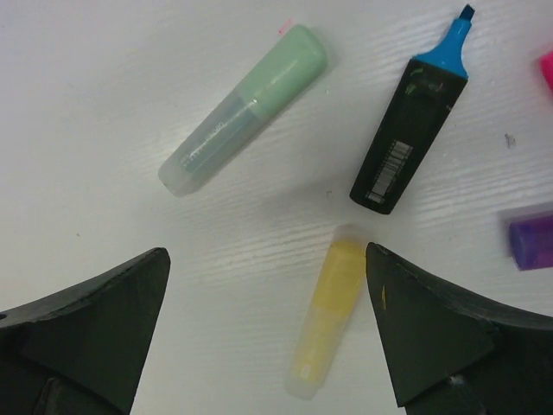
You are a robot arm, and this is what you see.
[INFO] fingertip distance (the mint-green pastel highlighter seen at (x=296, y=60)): 0.092 metres
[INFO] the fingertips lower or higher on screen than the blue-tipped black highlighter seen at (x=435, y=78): lower
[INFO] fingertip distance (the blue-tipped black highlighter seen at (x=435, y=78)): 0.108 metres
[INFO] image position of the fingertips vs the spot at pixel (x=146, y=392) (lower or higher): higher
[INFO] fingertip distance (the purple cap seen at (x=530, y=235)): 0.126 metres
